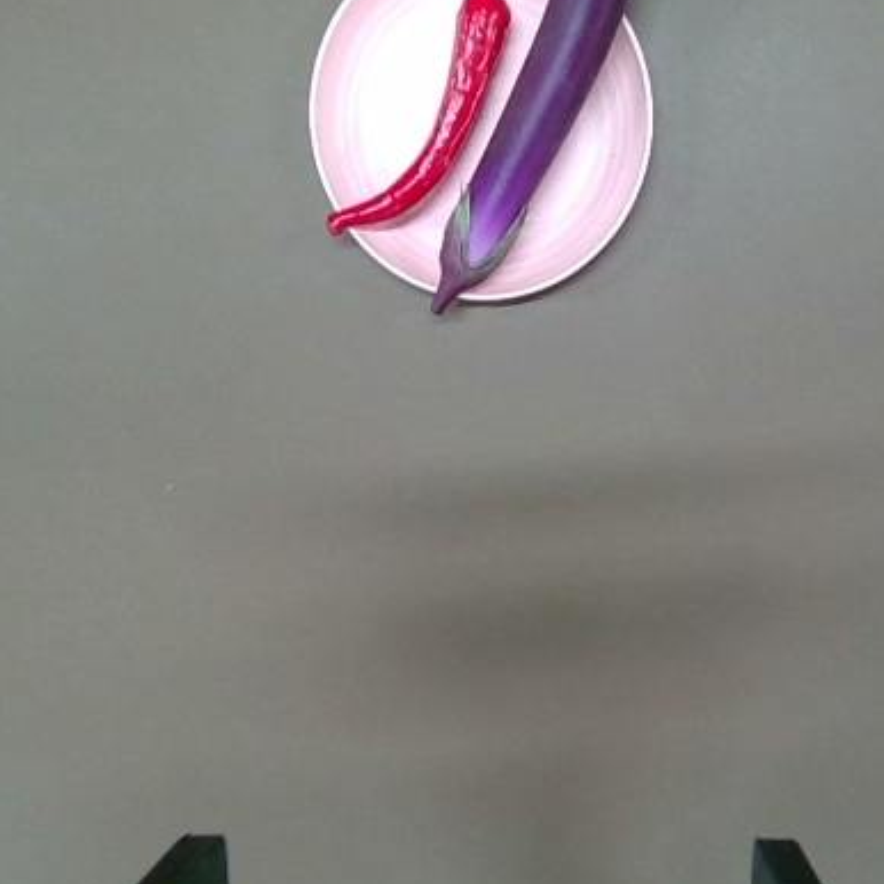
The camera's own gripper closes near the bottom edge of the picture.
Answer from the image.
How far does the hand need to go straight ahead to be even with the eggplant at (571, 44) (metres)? 0.33 m ahead.
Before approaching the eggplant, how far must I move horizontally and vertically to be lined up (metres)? 0.02 m to the right and 0.29 m up, roughly.
